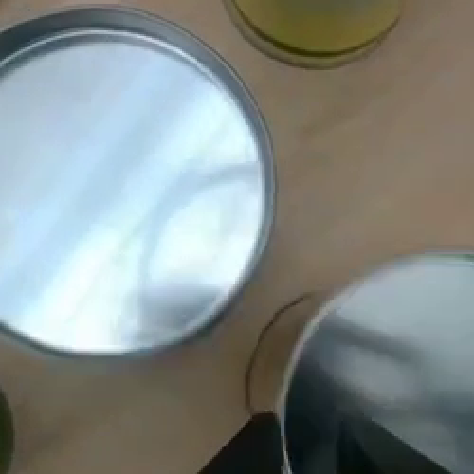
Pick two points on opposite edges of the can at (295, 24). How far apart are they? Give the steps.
Physical span: about 5.4 cm
Opposite edges: (236, 24), (395, 24)
Span in pixels = 395 - 236 = 159 px
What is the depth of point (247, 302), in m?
0.214
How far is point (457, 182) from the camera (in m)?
0.218
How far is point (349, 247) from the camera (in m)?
0.216
